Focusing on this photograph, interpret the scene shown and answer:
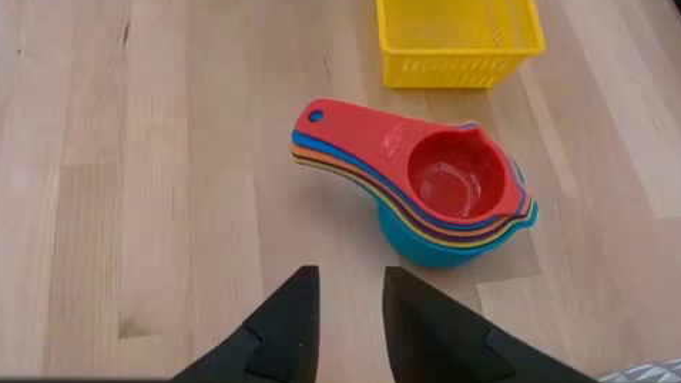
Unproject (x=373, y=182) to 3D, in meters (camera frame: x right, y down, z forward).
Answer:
(0.019, -0.005, 0.274)

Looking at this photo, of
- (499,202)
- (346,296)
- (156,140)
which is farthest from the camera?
(156,140)

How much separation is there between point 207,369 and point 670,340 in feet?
1.09

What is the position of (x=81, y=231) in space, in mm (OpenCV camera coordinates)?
(-175, 27, 300)

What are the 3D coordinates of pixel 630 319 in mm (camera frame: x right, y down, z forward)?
(183, 81, 300)

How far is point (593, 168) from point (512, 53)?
0.10 m

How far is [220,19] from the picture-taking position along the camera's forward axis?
39.1 centimetres

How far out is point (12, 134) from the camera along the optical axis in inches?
12.96

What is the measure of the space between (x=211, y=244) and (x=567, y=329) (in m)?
0.23

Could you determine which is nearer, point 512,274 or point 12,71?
point 512,274

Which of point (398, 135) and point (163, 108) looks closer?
point (398, 135)

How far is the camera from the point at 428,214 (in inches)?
10.31

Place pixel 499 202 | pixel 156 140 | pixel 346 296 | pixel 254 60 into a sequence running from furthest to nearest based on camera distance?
pixel 254 60 > pixel 156 140 > pixel 346 296 > pixel 499 202

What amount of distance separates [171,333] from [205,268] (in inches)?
1.81

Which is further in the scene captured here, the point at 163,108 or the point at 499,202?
the point at 163,108

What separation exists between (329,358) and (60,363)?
0.532ft

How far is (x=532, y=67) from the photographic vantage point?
39.0 centimetres

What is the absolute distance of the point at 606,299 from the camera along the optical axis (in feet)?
1.00

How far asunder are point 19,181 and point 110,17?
160 mm

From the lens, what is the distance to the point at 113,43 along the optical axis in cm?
37.3

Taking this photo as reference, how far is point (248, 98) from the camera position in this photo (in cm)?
35.8

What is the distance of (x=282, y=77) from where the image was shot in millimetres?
369

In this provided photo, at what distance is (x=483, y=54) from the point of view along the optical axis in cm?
33.4
